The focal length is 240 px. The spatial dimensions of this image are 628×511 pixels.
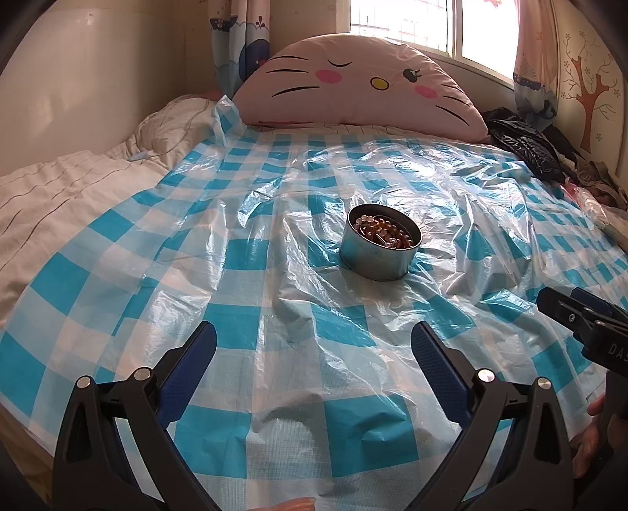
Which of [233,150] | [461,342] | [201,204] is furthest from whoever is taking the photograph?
[233,150]

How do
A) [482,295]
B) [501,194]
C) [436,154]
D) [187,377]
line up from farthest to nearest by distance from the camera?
[436,154] > [501,194] > [482,295] > [187,377]

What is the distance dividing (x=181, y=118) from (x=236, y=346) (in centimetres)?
75.5

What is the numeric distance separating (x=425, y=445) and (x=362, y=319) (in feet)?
0.46

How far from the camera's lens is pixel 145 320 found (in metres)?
0.17

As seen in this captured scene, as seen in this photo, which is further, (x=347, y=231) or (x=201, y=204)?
(x=201, y=204)

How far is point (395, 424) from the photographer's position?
12.5 cm

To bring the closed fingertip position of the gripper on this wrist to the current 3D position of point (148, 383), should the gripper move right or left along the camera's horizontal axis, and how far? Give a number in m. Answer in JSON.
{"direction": "left", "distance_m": 0.054}

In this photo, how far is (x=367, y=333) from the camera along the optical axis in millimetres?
215

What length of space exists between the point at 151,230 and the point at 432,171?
1.994ft

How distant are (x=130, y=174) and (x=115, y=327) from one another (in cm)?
33.2

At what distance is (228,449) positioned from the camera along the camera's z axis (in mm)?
117

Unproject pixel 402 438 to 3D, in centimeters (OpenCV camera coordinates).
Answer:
(5.8, 11.7, 11.5)

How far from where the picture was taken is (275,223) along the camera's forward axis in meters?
0.34

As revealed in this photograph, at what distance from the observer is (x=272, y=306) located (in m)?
0.24

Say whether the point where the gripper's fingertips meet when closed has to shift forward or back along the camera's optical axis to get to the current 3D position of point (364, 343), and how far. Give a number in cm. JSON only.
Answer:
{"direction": "forward", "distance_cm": 7.2}

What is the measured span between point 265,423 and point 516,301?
1.017 feet

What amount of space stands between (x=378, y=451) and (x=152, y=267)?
0.885ft

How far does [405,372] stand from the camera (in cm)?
17.0

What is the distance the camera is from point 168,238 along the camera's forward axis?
275 millimetres

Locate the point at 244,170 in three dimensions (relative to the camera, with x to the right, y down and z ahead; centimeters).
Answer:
(-16.0, -20.3, 53.1)

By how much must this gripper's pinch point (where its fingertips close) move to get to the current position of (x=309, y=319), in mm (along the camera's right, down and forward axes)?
(-2, 21, 76)

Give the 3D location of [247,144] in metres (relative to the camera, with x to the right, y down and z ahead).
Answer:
(-0.201, -0.351, 0.684)

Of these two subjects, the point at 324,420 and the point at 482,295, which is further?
the point at 482,295

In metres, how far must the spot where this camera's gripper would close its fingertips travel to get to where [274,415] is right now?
0.08

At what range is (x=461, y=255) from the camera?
0.29 meters

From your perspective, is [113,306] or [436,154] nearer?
[113,306]
